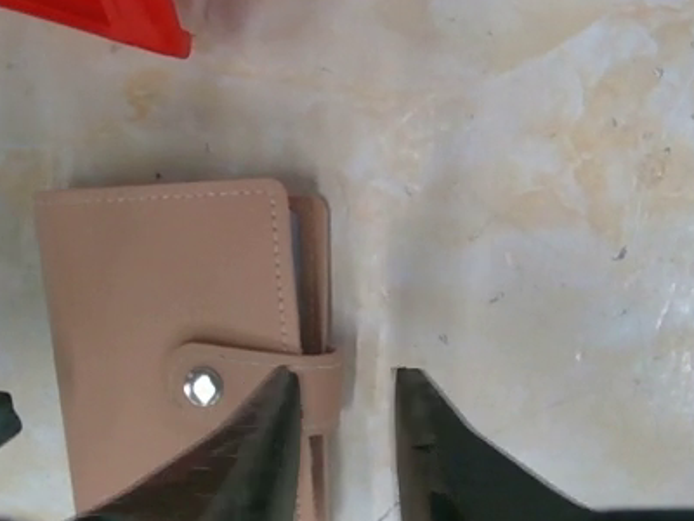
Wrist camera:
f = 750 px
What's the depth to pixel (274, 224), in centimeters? 18.6
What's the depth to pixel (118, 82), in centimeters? 20.8
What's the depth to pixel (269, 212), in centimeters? 18.5
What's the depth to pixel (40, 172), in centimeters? 21.9
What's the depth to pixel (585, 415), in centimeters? 19.6
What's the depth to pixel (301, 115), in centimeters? 19.8
